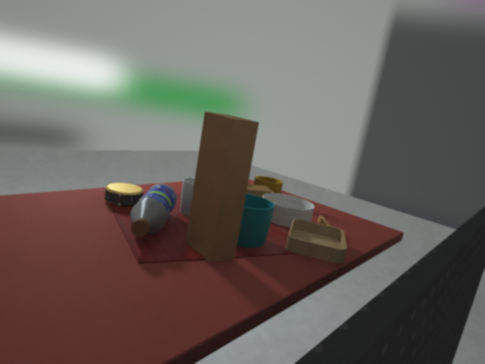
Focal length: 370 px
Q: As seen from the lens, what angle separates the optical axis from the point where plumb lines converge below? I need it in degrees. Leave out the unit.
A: 78
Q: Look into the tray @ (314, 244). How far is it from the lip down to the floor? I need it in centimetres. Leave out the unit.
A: 2.6
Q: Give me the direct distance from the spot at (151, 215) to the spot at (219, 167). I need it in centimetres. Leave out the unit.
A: 16.4
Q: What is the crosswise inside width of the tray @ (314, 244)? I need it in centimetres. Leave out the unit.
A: 11.2
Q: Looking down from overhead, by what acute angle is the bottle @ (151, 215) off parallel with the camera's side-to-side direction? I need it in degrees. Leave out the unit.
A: 89
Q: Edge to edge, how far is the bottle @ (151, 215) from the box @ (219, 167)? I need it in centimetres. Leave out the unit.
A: 4.5
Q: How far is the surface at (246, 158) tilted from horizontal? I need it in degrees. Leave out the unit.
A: 90
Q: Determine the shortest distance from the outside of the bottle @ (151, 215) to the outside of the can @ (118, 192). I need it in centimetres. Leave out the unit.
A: 2.5
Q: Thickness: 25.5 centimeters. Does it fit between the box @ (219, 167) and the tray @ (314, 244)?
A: no
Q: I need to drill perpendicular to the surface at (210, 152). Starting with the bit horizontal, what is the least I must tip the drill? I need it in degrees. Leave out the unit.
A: 0
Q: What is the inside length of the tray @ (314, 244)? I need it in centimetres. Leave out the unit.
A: 13.6
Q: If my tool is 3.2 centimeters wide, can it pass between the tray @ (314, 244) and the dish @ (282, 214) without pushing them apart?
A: no
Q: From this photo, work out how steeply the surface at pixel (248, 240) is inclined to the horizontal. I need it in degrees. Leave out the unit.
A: 82
